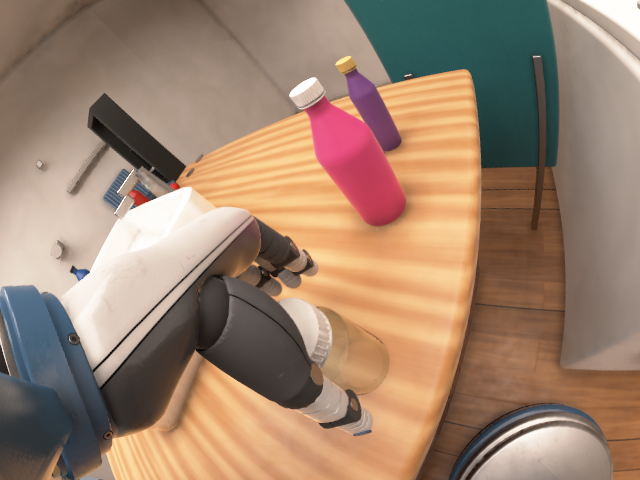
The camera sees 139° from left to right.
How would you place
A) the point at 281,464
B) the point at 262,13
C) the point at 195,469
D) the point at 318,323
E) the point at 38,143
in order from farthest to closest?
the point at 262,13 > the point at 38,143 > the point at 195,469 > the point at 281,464 > the point at 318,323

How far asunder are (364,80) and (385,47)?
0.452 m

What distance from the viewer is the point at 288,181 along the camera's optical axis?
21.41 inches

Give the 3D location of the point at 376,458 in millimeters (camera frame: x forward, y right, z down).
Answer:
(190, 55, 212)

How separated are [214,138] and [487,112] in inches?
91.99

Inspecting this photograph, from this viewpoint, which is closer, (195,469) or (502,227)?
(195,469)

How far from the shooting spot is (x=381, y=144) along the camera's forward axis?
1.342 feet

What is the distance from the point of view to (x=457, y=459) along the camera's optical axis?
0.633 meters

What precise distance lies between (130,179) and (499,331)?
1470mm

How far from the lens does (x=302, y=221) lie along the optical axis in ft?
1.456

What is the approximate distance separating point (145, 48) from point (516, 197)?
3.063 metres

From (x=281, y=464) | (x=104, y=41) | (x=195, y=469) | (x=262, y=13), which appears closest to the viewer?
(x=281, y=464)

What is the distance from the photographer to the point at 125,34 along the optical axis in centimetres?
138.2

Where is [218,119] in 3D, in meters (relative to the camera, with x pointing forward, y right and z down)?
(2.303, -1.008, -1.197)

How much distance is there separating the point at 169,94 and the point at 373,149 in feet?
8.093

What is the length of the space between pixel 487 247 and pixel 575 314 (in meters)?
0.561

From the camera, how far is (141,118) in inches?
67.26

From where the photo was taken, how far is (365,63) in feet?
7.175

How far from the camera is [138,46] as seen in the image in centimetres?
151.8

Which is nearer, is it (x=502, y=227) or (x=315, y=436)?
(x=315, y=436)

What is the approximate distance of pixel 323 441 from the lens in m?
0.227

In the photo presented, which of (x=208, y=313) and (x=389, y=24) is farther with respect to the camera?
(x=389, y=24)

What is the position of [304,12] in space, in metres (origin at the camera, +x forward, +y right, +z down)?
(1.839, -0.146, -2.149)
